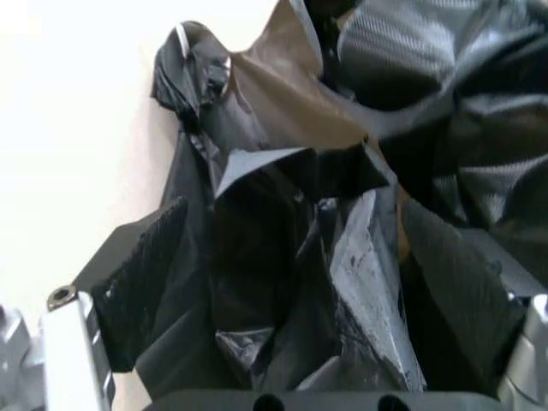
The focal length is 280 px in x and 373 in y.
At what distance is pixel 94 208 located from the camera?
231 mm

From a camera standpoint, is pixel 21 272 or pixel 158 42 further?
pixel 158 42

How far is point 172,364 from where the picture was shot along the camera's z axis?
0.780ft

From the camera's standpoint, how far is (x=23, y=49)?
0.208 m

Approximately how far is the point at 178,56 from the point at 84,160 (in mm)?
106

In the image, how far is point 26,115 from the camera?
0.682ft

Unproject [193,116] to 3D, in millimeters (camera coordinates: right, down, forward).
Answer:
(-72, -62, 252)

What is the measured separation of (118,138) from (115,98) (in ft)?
0.086

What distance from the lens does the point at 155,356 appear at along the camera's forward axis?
0.235 m

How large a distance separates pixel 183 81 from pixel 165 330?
0.549ft

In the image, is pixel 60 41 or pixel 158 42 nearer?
pixel 60 41

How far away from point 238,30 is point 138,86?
4.91 inches

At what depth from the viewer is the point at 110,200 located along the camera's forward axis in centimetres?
23.8

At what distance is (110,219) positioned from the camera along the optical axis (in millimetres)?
237

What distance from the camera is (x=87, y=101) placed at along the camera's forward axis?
0.230m

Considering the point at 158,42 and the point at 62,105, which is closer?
the point at 62,105

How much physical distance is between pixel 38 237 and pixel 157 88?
0.436 feet

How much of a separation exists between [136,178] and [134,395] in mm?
146

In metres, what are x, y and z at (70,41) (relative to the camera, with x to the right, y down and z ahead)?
(-0.166, -0.102, 0.224)

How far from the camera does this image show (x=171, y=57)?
0.252 metres

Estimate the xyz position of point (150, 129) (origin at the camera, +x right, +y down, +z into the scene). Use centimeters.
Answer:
(-11.5, -5.4, 25.8)
